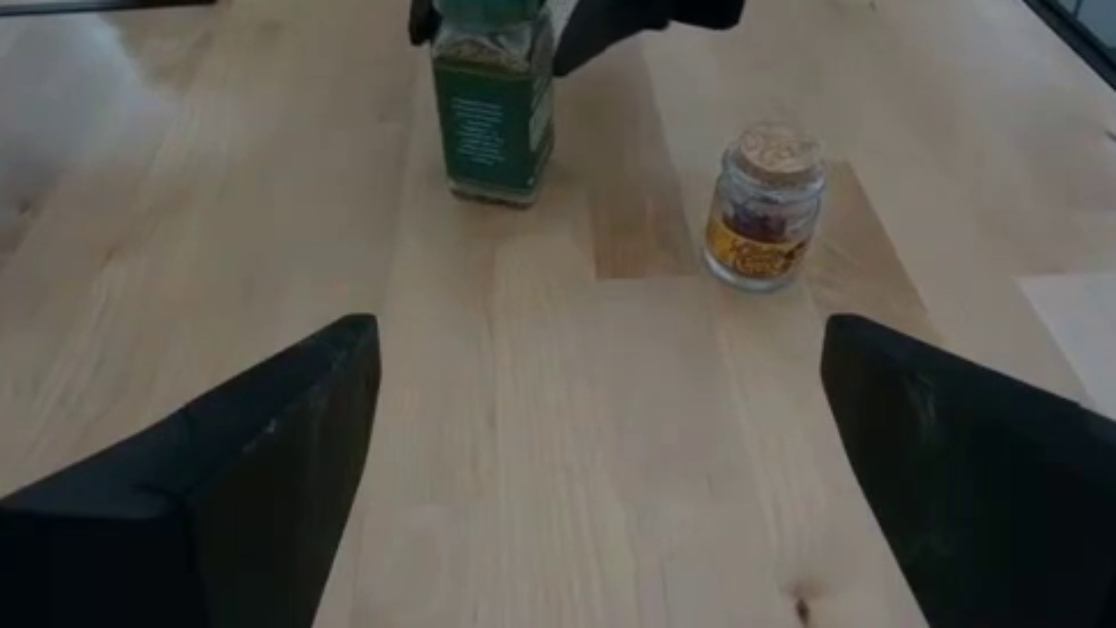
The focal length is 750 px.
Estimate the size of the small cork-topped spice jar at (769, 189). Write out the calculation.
Physical span ≈ 6.5 cm
Edges: (745, 288), (785, 128)
Apparent span = √((785 - 745)² + (288 - 128)²) = 165 px
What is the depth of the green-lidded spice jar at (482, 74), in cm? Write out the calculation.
Physical span ≈ 4.5 cm
Edges: (436, 74), (551, 74)
Apparent span = 551 - 436 = 115 px
Distance = focal length × physical span / apparent span = 750 × 4.5 / 115 = 29.3 cm
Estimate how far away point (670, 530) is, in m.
0.230
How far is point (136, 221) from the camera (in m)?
0.337
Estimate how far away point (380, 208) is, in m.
0.338
